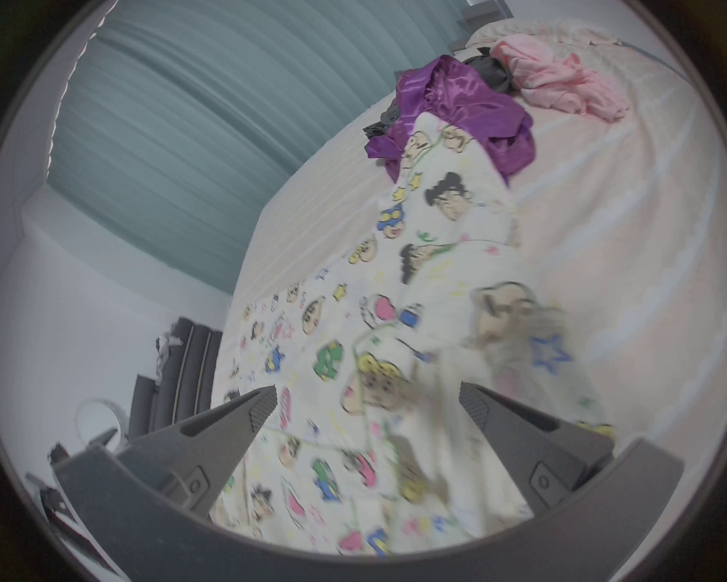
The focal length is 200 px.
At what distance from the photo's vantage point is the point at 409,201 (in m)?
0.208

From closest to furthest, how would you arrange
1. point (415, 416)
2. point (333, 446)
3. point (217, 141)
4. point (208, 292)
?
1. point (415, 416)
2. point (333, 446)
3. point (217, 141)
4. point (208, 292)

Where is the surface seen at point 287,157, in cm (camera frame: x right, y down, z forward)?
(-51.2, -90.8, 111.8)

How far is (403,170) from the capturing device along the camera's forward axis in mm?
216

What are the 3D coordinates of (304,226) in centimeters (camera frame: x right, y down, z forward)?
(-14.0, -15.4, 44.4)

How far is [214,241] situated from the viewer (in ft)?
4.877

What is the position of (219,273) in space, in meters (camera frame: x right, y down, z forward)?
(-1.505, -0.184, 1.760)

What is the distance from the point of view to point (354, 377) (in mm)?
176

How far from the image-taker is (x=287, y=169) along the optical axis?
118.5 centimetres

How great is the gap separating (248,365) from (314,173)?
669 mm

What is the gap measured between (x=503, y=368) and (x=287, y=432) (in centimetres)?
22.9

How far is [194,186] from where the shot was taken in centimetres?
107.1

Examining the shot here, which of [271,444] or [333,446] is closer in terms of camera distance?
[333,446]

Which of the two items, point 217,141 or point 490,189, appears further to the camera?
point 217,141

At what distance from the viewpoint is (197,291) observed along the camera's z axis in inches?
65.39

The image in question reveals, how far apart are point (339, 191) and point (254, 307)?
328 mm

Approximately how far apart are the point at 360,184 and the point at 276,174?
120.7 centimetres

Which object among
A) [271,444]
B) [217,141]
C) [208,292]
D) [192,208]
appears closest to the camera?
[271,444]

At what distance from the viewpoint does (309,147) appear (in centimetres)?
109.9

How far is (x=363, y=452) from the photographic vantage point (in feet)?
0.433

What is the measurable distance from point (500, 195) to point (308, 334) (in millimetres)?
262

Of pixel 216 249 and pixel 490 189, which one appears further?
pixel 216 249

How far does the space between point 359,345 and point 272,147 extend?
4.739ft
